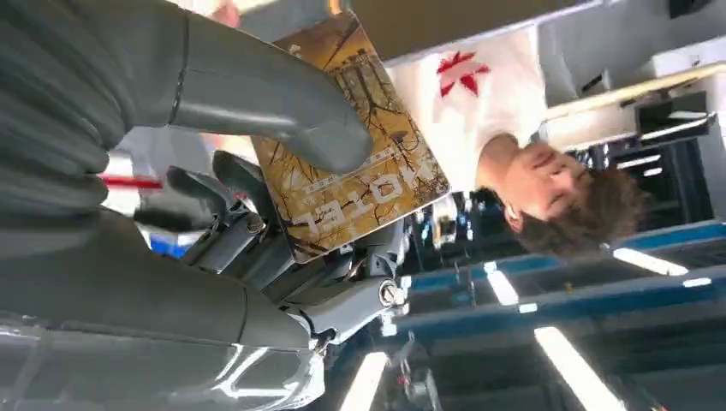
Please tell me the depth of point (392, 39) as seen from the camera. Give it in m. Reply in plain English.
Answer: The range from the camera to point (392, 39) is 0.22 m.
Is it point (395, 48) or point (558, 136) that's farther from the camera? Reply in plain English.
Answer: Of point (395, 48) and point (558, 136), the one with the larger depth is point (558, 136).
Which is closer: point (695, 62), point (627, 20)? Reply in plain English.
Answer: Checking point (695, 62) against point (627, 20), the one with less depth is point (695, 62).
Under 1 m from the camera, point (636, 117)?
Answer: no
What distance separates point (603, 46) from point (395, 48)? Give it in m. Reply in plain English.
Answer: Between point (603, 46) and point (395, 48), the distance is 2.98 m.
